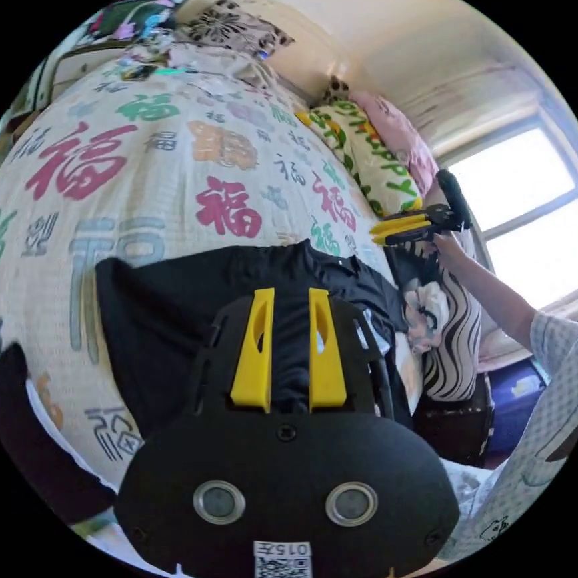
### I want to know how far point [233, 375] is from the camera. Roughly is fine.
~3 in

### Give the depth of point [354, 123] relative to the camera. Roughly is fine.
~35 in

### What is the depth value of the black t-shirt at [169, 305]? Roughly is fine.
~8 in

